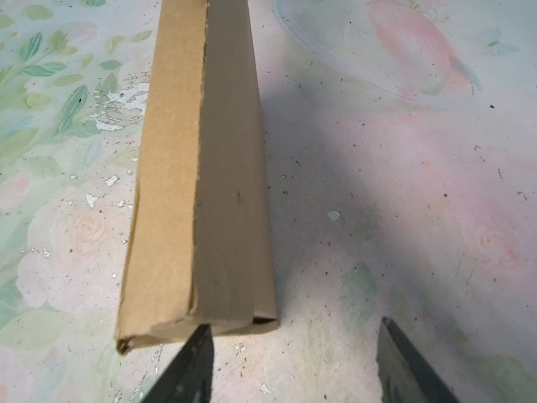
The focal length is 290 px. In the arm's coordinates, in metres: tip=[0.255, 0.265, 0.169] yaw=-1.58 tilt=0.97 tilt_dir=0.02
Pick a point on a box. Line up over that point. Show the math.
Box: pixel (165, 165)
Spot straight below the gripper: (297, 338)
Gap right in the picture ≈ -0.053 m
Gap up in the picture ≈ 0.060 m
Picture right, in the arm's axes = (cos(yaw), sin(yaw)) = (cos(-1.58), sin(-1.58)) = (-0.009, -1.000)
Picture up, in the arm's axes = (-sin(yaw), cos(yaw)) = (1.000, -0.009)
Move = gap right * picture right + gap up * picture up = -0.053 * (-0.009, -1.000) + 0.060 * (1.000, -0.009) = (0.060, 0.052) m
Goal = tip + move = (0.255, 0.265) + (0.060, 0.052) = (0.315, 0.317) m
Distance to move = sqrt(0.060^2 + 0.052^2) = 0.079 m
Lined up already (within 0.02 m)? 0.079 >= 0.02, so no
